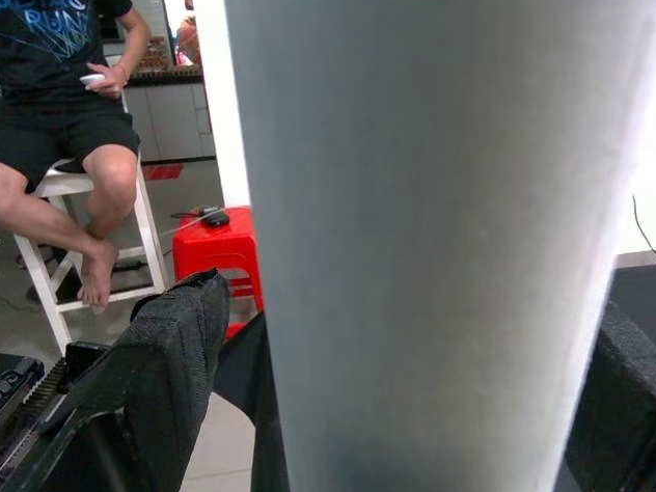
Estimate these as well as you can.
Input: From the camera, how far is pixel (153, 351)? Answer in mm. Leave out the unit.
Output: 68
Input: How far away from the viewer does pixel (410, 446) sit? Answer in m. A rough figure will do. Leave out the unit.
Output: 0.06
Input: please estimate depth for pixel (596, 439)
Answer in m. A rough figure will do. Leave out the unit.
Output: 0.07
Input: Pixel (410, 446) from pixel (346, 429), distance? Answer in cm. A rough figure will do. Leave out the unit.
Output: 1
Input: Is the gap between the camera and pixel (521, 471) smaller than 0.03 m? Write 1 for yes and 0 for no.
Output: 0
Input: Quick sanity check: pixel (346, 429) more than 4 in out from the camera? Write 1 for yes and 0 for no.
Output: 0
